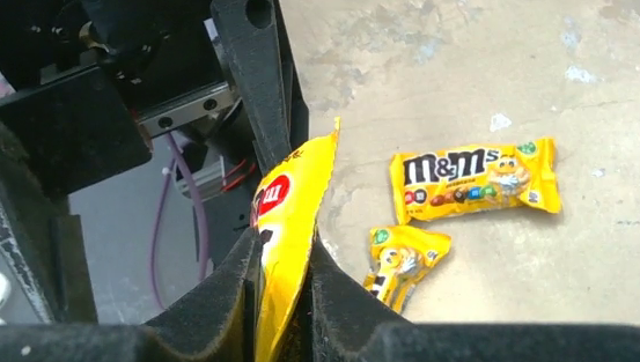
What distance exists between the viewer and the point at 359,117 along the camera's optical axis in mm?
496

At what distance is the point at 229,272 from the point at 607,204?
1.141 ft

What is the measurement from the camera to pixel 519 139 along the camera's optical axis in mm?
418

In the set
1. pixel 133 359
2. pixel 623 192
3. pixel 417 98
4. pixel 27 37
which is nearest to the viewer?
pixel 133 359

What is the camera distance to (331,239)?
0.455 m

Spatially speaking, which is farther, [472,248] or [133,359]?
[472,248]

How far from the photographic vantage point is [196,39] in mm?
183

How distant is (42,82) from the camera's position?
169 mm

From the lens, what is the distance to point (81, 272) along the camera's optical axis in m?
0.167

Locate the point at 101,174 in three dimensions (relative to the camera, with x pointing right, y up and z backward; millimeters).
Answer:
(-88, 3, -197)

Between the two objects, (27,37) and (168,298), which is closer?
(27,37)

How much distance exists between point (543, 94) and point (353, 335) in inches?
15.95

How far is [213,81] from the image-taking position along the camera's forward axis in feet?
0.656

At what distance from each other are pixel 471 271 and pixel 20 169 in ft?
1.070

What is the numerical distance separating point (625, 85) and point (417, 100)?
0.533 feet

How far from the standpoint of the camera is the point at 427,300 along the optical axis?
39.7cm

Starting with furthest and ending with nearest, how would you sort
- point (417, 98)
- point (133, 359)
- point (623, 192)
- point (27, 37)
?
point (417, 98) → point (623, 192) → point (27, 37) → point (133, 359)

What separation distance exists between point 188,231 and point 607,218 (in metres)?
0.376

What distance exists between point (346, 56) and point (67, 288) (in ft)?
1.410

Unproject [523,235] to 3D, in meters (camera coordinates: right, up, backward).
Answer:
(0.152, -0.041, -0.387)

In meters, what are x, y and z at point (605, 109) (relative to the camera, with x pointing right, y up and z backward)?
(0.218, 0.055, -0.398)

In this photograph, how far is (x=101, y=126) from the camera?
182mm

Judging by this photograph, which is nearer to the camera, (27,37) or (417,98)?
(27,37)
